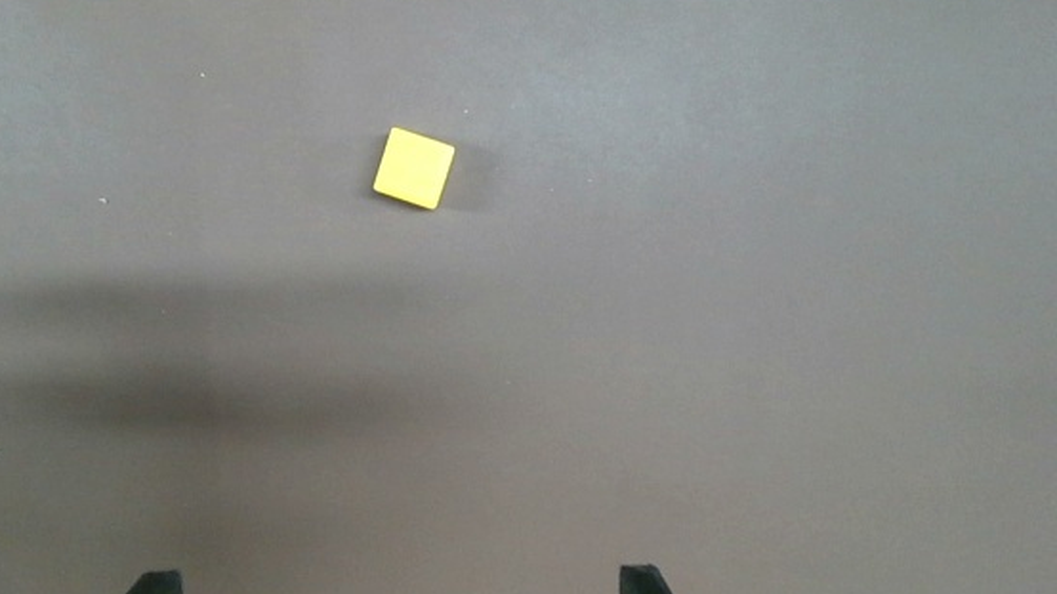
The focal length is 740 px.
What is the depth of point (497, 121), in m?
0.59
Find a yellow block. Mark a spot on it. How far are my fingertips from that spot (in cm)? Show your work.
Where the fingertips would meet: at (402, 579), depth ~ 16.4 cm
Yellow block: at (414, 165), depth ~ 57.6 cm
Ahead = object depth - fingertip depth = 57.6 - 16.4 = 41.2 cm
Right of the fingertips ~ -1.7 cm
Down from the fingertips ~ -17.3 cm
Straight-line distance = sqrt(ahead**2 + right**2 + down**2) = sqrt(41.2**2 + (-1.7)**2 + (-17.3)**2) = 44.7 cm
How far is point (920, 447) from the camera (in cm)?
63.3
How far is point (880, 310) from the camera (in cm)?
61.2
